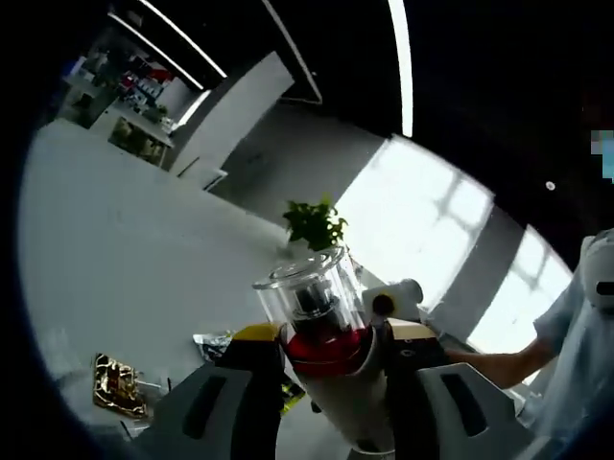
Input: What's the distance between the potted plant at <315, 223> and point <485, 296> in feet? Answer in JSON.
Output: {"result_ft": 7.4}
Input: What's the depth to point <264, 171> in feet? Answer in JSON.
Output: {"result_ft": 9.1}
Input: Which sits in front relative to the camera, point <182, 121> or the potted plant at <315, 223>? Answer in JSON.
Output: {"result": "potted plant at <315, 223>"}
Input: Is point <276, 121> set back farther from the camera than point <404, 189>? Answer in JSON.
Output: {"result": true}
Input: How long would a straight line from point <254, 259> to point <182, 121> be in feet? Answer in JSON.
Output: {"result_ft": 16.5}
Input: Work out which of point <254, 259> and point <485, 296> is closer to the camera. Answer in JSON.
Output: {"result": "point <254, 259>"}
Input: What's the camera's distance to point <418, 233> in feet? Answer in JSON.
Output: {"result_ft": 7.2}
